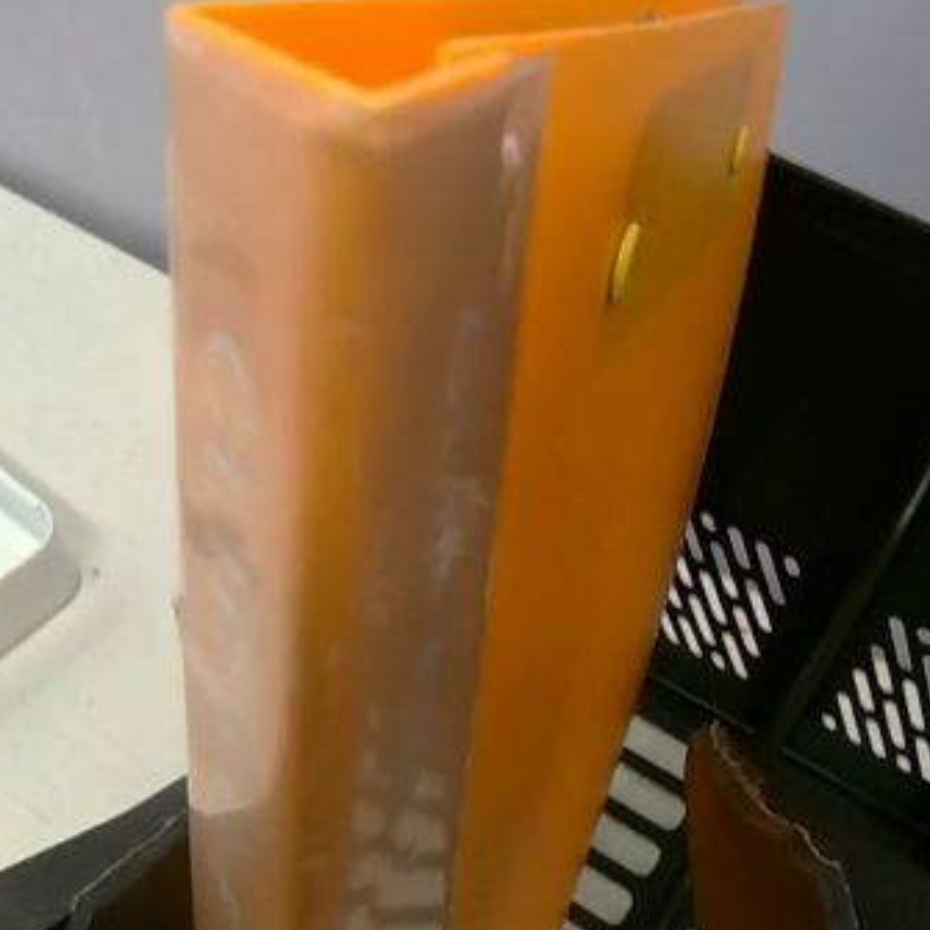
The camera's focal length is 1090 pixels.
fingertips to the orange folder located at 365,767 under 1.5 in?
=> no
